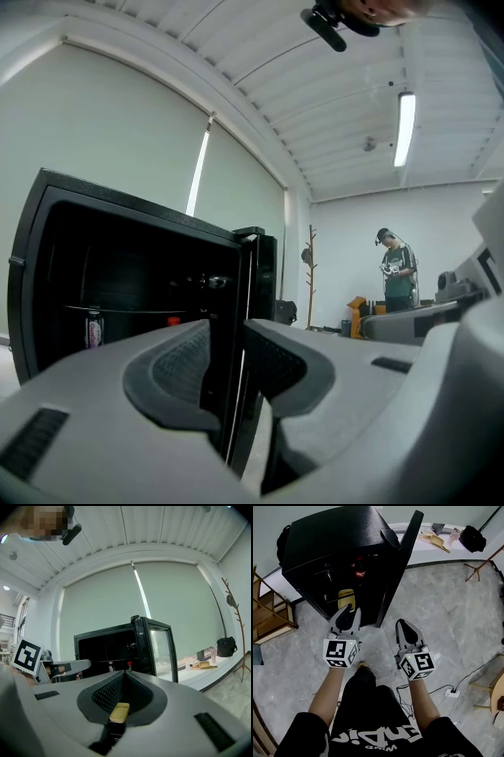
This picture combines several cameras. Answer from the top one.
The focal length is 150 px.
How far does the point at 297,231 lie from the point of view of this shot? Roughly is fine. Use a full sentence. -> Relative to the camera, the point at 297,231 sits at a depth of 2.4 meters.
Tell me how far into the scene the point at 353,230 sits, measured from the camera. Roughly is fine. Use a full sentence. -> As far as I can tell, the point at 353,230 is 2.8 meters from the camera.
Depth to the point at 183,210, please. Roughly is fine. Use a full sentence. -> As far as I can tell, the point at 183,210 is 1.0 meters from the camera.
Check if the point at 257,166 is closer to camera than the point at 322,219. Reply YES or NO. -> YES
Say the depth of the point at 289,218. Roughly is fine. Use a full sentence. -> The point at 289,218 sits 2.5 meters from the camera.
In this picture, how far from the camera is the point at 289,319? Roughly is fine. Use a full sentence. -> Relative to the camera, the point at 289,319 sits at a depth of 1.8 meters.
